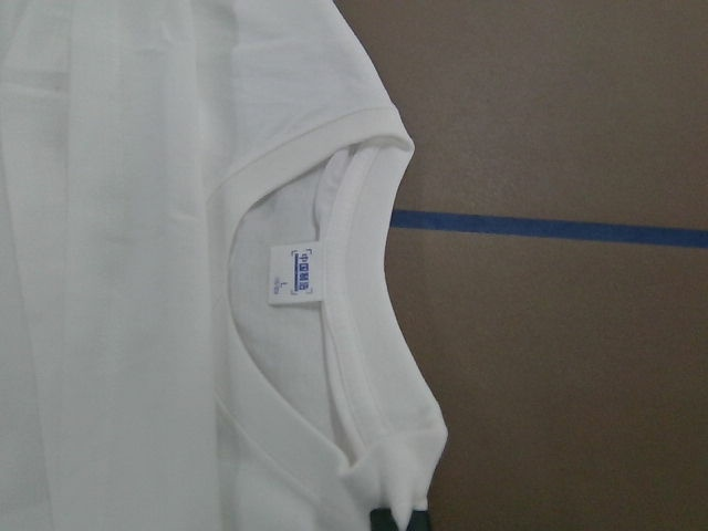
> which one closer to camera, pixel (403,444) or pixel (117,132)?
pixel (403,444)
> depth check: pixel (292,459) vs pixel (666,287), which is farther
pixel (666,287)
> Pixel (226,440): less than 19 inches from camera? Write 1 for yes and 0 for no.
1
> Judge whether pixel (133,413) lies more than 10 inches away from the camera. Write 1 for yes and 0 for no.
0
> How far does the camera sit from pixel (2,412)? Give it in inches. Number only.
8.5
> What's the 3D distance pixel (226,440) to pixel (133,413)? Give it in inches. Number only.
1.6
